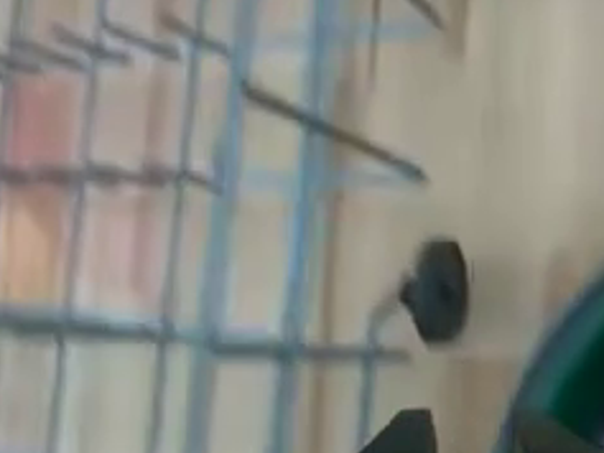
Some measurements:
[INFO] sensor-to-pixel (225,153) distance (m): 0.416
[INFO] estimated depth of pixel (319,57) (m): 0.397
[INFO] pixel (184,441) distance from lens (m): 0.405
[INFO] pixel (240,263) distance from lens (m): 0.403
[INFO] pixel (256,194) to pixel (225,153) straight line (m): 0.028
